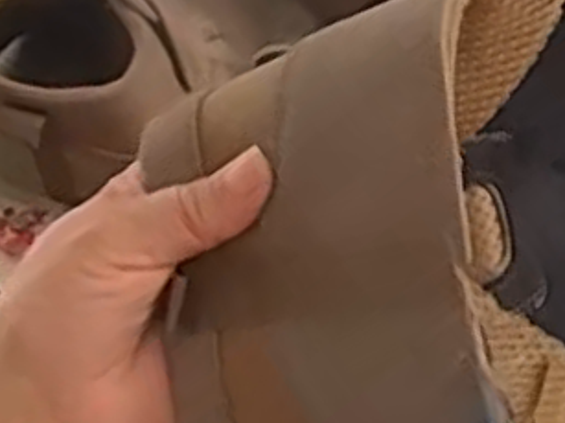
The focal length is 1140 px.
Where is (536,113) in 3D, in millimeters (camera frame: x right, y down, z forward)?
(107, -41, 472)

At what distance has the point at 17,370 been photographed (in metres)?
0.347

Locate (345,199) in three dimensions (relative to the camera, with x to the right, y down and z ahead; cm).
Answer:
(1.8, -0.3, 32.5)

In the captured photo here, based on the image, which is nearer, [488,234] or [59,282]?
[59,282]

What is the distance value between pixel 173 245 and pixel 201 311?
0.082ft

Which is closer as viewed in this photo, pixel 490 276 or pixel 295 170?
pixel 295 170

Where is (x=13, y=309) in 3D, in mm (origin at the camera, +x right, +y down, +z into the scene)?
(-81, 30, 347)

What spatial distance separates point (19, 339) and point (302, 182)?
9.7 centimetres

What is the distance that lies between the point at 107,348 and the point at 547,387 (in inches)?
6.13

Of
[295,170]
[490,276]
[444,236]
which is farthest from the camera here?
[490,276]

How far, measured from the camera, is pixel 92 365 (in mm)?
349

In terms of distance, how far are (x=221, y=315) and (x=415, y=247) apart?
0.241 ft

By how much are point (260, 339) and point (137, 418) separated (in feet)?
0.161

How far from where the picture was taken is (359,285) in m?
0.320

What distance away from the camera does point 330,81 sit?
0.334 meters

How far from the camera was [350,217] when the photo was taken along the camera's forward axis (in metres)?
0.324

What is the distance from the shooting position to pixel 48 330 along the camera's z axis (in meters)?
0.343

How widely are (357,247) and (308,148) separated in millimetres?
34

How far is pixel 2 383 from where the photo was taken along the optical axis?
1.143ft

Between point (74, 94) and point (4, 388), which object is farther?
point (74, 94)

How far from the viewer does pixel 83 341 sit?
1.132 ft

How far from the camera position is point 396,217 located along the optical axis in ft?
1.028

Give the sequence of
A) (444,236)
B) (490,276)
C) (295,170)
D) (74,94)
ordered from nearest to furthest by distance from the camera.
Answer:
(444,236) → (295,170) → (490,276) → (74,94)
